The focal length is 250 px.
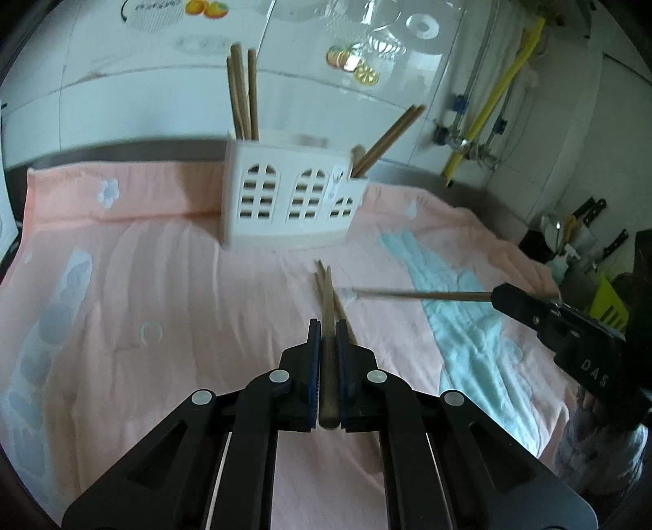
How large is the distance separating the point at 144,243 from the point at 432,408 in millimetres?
348

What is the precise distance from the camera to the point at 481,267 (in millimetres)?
459

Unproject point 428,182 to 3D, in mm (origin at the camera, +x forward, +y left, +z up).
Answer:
(499, -218, 177)

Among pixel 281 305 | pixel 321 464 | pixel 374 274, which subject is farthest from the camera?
pixel 374 274

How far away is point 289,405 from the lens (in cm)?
7.1

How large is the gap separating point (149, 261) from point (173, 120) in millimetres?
209

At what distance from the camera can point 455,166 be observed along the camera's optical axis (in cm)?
50.6

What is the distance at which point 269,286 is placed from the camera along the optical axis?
282 millimetres

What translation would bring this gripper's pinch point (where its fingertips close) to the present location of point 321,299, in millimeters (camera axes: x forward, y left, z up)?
(159, 8, -6)

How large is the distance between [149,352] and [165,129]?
1.008ft

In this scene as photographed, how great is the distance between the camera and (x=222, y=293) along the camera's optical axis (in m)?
0.253

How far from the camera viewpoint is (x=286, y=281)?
295mm

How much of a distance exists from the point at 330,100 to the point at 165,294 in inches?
14.22

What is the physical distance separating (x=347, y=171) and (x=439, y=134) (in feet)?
0.958

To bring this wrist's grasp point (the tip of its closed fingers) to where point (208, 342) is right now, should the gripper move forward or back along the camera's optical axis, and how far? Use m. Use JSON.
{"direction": "forward", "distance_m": 0.074}

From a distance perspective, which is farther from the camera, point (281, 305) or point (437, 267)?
point (437, 267)

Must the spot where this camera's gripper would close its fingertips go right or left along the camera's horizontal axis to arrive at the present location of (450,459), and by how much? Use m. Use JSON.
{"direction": "right", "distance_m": 0.035}

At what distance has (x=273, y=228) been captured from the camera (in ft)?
1.031

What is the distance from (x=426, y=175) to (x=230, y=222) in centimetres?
41.0

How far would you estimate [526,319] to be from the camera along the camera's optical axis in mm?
125

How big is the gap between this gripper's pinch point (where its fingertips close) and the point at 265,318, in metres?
0.135

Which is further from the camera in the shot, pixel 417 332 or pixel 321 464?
pixel 417 332

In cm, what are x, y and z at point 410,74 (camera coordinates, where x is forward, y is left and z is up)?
(33.9, -14.6, 33.9)

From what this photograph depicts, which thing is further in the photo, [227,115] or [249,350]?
[227,115]

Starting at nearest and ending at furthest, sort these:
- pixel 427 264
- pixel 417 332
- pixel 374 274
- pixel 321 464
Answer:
1. pixel 321 464
2. pixel 417 332
3. pixel 374 274
4. pixel 427 264

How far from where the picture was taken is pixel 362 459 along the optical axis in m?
0.158

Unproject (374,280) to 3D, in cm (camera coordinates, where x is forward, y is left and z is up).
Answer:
(34.6, -6.3, -2.3)
